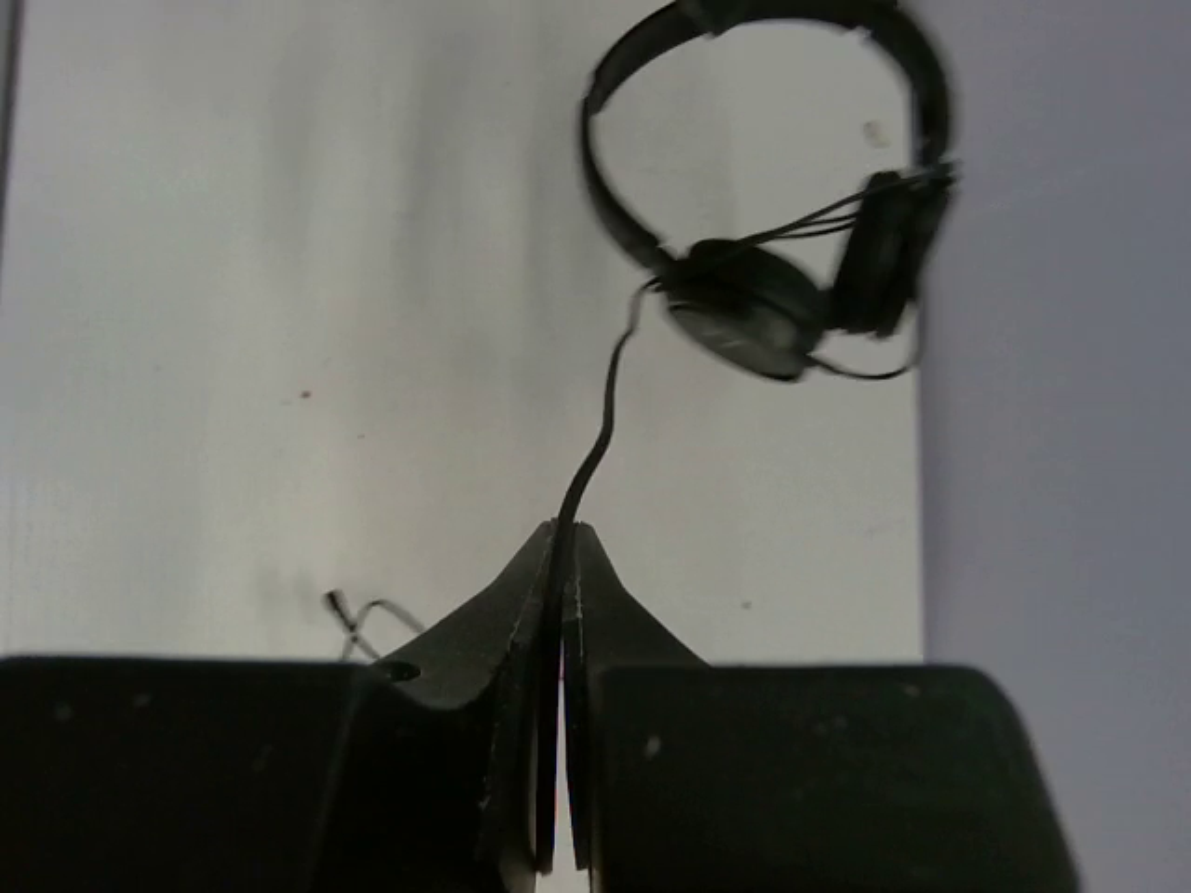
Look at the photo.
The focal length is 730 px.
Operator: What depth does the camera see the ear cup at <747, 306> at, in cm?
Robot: 29.2 cm
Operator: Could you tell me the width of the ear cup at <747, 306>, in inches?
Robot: 2.6 in
